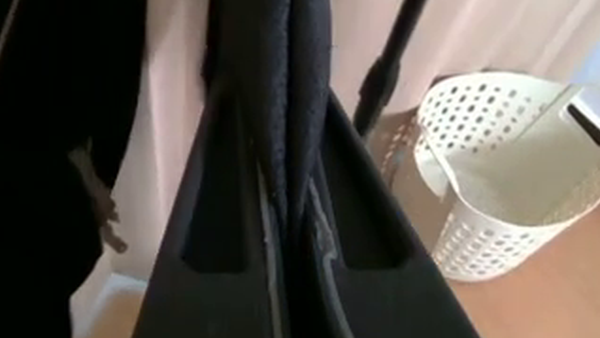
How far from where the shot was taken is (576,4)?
136.8 cm

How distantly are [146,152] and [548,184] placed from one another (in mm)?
960

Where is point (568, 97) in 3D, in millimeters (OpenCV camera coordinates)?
(590, -164, 1428)

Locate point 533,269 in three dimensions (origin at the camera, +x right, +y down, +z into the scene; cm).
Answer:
(53.4, 22.8, 152.3)

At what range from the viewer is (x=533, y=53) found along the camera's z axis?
1.47 metres

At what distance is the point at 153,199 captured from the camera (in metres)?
1.06

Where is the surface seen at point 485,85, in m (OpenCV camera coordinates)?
(0.414, -0.192, 1.433)

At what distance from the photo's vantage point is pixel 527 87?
144.0 cm

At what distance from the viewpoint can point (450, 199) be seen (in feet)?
4.03

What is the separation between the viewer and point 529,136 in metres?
1.52

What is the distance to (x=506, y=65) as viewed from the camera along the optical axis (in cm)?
144.8

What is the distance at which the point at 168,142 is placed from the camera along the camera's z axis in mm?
957

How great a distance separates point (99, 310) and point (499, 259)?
85.3cm

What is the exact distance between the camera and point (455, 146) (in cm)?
157.9
